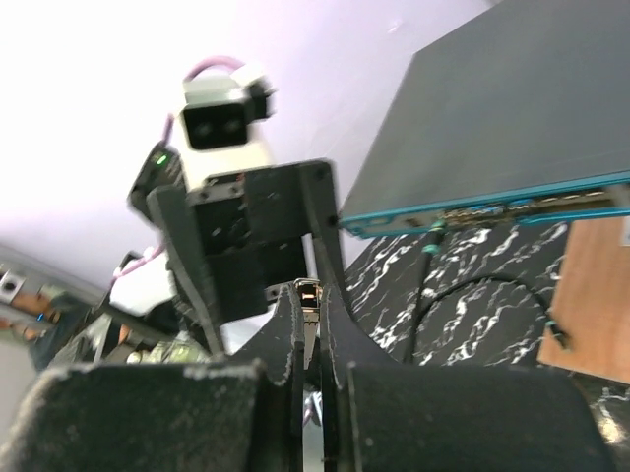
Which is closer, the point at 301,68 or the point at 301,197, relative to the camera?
the point at 301,197

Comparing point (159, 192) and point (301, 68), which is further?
point (301, 68)

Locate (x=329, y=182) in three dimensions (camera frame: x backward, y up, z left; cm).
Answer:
(-25.3, 3.8, -0.7)

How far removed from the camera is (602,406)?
1.425 feet

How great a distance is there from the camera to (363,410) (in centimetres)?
3.3

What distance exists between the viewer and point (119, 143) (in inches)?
29.33

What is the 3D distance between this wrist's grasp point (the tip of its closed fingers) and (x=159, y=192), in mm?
123

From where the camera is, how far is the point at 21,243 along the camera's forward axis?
792 mm

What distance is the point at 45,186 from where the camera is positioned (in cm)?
75.1

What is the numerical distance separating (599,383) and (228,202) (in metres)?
0.475

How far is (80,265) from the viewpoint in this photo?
84.4 centimetres

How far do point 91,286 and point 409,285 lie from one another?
71.0 cm

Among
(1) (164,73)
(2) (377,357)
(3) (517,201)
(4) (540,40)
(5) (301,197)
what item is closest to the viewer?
(2) (377,357)

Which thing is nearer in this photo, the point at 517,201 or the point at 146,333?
the point at 517,201

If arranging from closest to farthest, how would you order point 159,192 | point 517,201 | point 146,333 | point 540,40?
point 159,192, point 517,201, point 540,40, point 146,333

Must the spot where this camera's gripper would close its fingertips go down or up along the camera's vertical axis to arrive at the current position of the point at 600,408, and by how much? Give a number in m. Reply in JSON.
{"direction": "down", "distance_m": 0.173}

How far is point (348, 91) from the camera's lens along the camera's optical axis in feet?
2.631

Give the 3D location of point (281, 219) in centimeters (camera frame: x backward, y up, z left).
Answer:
(-25.9, 1.4, 2.5)

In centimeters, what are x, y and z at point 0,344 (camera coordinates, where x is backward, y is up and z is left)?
(-112.5, -30.9, 94.0)

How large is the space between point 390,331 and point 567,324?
1.017 ft

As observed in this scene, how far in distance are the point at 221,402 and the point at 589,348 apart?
1.831 ft

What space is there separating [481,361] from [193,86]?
0.536 metres

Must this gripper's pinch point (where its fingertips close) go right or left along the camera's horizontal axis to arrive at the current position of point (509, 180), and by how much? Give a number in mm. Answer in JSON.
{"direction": "right", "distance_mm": 145}

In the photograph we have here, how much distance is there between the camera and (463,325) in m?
0.624

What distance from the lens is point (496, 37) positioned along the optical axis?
1.335ft

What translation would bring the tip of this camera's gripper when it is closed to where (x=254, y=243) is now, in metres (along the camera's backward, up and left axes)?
(-0.104, 0.017, 0.040)

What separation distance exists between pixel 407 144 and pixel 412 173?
0.058m
